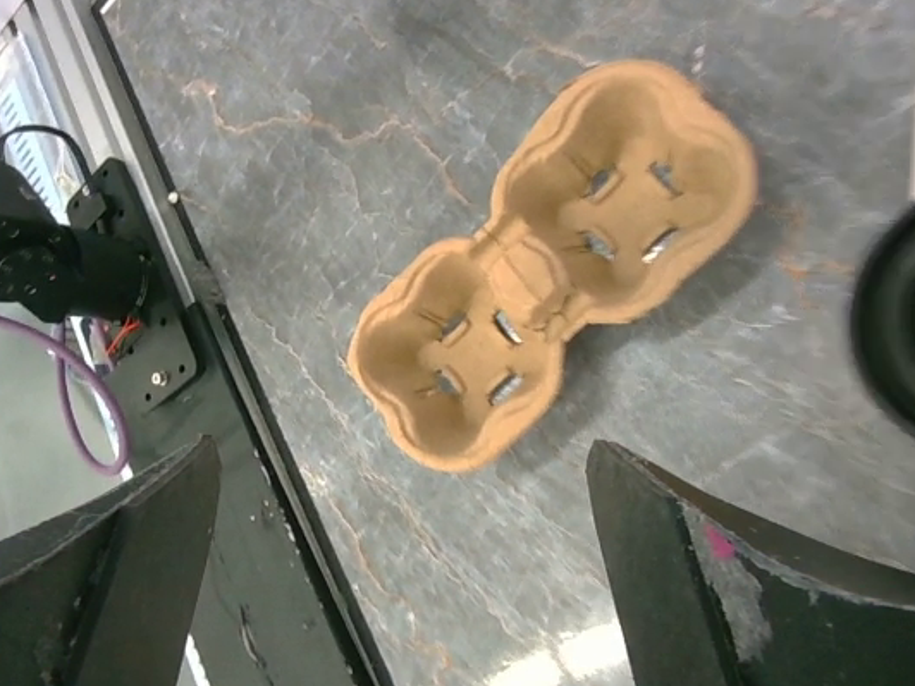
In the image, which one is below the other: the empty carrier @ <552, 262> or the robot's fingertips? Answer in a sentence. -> The robot's fingertips appear below the empty carrier @ <552, 262> in the image.
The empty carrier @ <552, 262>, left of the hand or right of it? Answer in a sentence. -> The lateral correction needed for the empty carrier @ <552, 262> is to the right.
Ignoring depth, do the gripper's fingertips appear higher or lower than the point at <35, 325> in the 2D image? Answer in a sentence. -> The gripper's fingertips are lower in the 2D image.
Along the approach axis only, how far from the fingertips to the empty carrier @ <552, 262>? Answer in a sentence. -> The remaining forward travel before the fingers are even with the empty carrier @ <552, 262> is 6.4 in.
